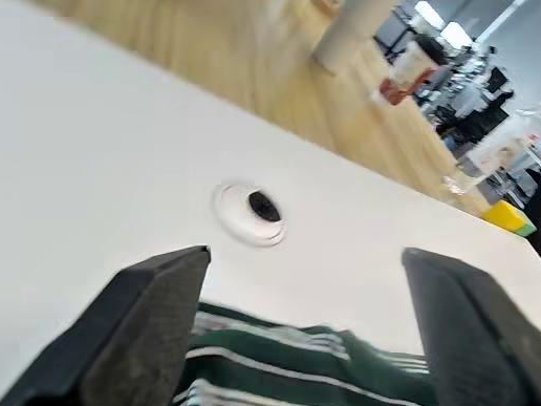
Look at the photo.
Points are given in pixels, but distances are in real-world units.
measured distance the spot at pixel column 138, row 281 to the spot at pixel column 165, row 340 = 1.5 cm
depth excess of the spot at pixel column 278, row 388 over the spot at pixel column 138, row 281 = 8.5 cm
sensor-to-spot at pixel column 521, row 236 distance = 63.1 cm
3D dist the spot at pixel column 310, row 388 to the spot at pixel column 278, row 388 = 2.1 cm
